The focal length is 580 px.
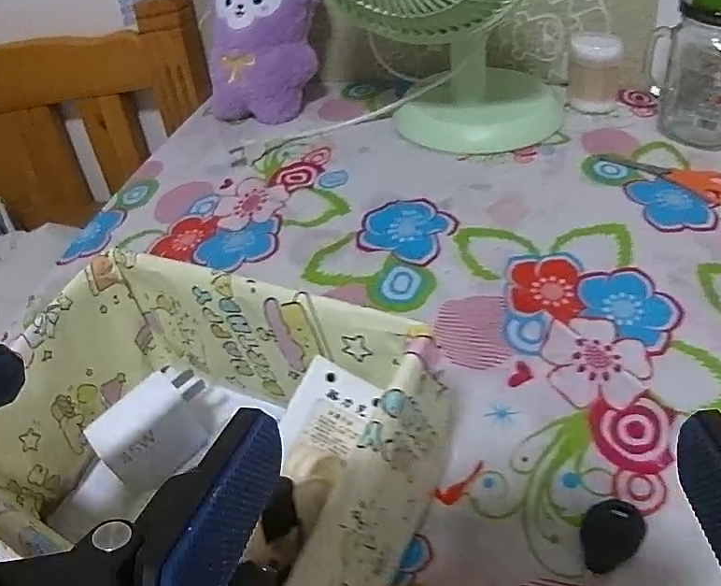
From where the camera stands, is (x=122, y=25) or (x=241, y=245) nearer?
(x=241, y=245)

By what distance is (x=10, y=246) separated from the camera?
2.179ft

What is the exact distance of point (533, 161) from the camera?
0.486m

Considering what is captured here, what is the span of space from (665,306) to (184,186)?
0.441 metres

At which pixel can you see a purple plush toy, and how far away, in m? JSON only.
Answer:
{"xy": [259, 34], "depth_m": 0.562}

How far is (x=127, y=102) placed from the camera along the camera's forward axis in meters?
0.761

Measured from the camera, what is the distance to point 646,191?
432mm

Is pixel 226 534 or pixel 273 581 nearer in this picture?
pixel 226 534

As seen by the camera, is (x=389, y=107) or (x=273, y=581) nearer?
(x=273, y=581)

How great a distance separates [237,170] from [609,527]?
1.489 ft

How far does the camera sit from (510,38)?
594 mm

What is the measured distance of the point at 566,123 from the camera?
0.532 metres

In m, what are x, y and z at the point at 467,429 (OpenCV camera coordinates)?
(0.056, 0.074, 0.301)

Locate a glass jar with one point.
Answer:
(706, 71)

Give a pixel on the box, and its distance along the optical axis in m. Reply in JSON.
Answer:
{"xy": [380, 509], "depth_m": 0.199}

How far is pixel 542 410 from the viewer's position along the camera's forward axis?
0.299 meters

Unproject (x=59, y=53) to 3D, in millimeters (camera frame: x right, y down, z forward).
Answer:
(-456, -330, 705)

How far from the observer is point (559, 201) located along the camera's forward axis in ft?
1.438

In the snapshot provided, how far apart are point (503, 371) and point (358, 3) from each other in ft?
1.018

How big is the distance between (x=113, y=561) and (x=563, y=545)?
0.228m
